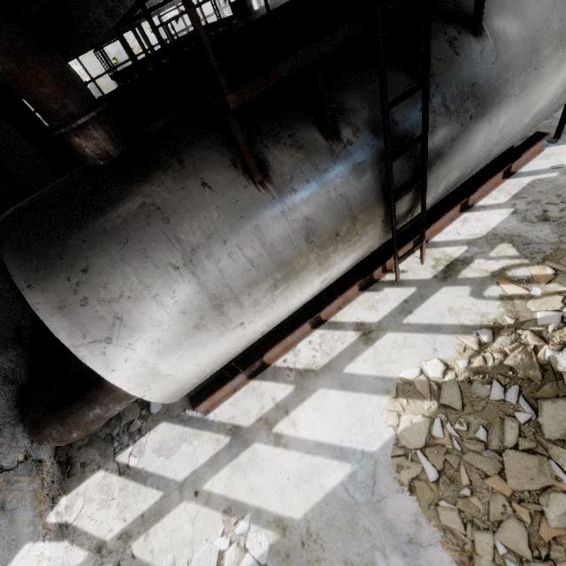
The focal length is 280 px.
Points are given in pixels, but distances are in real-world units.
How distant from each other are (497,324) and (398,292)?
152 centimetres

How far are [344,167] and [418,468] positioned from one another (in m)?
3.83

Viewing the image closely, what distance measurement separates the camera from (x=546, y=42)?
4.02m

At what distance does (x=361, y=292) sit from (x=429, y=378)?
190 centimetres

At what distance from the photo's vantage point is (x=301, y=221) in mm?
3428

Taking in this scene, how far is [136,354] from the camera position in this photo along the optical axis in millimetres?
3162

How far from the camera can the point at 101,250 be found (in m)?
2.94

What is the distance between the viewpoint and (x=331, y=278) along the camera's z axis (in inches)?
172

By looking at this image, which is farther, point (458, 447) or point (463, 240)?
point (463, 240)

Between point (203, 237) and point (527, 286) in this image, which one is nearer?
point (203, 237)

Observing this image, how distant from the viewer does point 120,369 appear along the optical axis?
10.3 feet

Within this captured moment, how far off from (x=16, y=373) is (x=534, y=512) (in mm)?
8365

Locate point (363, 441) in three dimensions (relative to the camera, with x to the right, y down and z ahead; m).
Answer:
(1.11, 2.20, 3.92)

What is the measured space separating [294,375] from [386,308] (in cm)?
203

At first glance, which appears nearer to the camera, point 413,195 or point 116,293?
point 116,293

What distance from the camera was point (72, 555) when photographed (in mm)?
4262

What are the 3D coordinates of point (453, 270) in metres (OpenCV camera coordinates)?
(3.08, -0.23, 5.11)

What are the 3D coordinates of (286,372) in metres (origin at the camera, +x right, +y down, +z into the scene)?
(0.07, 1.57, 4.96)

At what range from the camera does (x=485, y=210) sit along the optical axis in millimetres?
5715

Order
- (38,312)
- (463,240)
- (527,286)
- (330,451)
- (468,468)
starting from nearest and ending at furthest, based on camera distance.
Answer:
(38,312), (468,468), (330,451), (527,286), (463,240)

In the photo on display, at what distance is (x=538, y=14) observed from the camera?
12.7 feet

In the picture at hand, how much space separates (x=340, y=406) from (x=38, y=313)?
13.0 ft

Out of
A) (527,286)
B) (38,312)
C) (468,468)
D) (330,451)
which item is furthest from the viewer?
(527,286)
